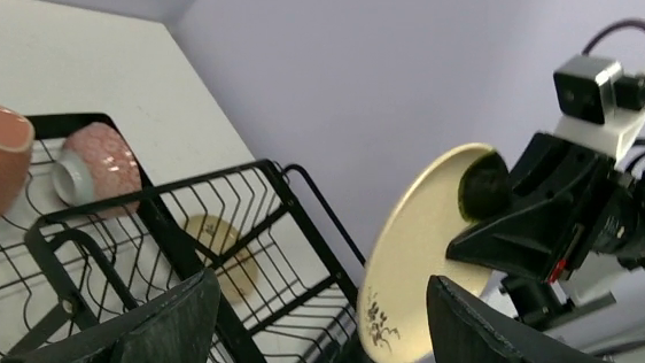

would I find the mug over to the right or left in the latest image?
left

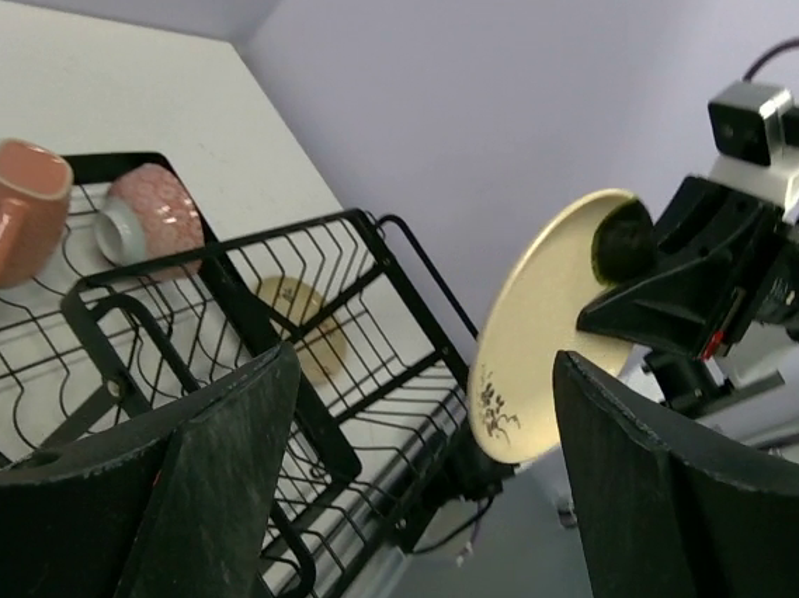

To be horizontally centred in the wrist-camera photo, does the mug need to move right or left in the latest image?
right

